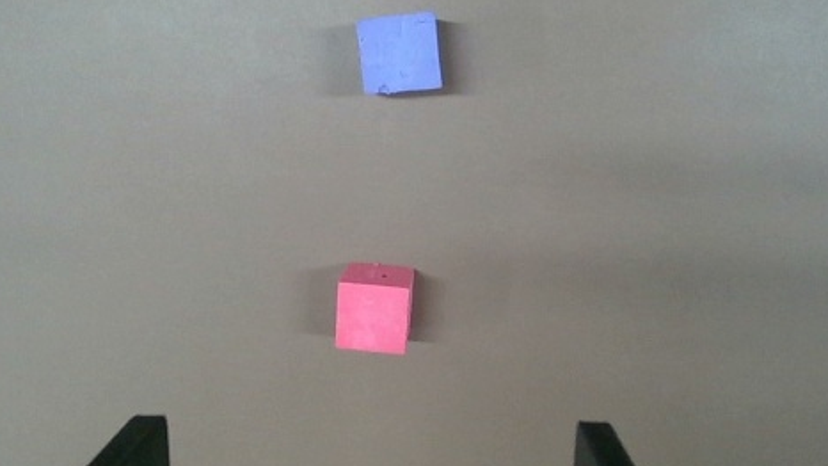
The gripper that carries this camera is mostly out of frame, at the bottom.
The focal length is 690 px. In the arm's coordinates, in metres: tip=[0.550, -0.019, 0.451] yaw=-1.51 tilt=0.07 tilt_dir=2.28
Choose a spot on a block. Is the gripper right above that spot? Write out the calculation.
Block: at (372, 297)
Going straight down, the gripper lands at: (434, 202)
Offset right in the image ≈ -0.051 m
Offset up in the image ≈ -0.073 m
Image right, in the arm's axes = (cos(yaw), sin(yaw)) = (cos(-1.51), sin(-1.51)) = (0.061, -0.998)
Image up, in the arm's axes = (-sin(yaw), cos(yaw)) = (0.998, 0.061)
Move = offset right × image right + offset up × image up = -0.051 × (0.061, -0.998) + (-0.073) × (0.998, 0.061) = (-0.076, 0.046) m
Goal = tip + move = (0.550, -0.019) + (-0.076, 0.046) = (0.474, 0.027) m
Length of the move = √((-0.076)² + 0.046²) = 0.089 m
Lined up (within 0.02 m)? 0.089 ≥ 0.02, so no
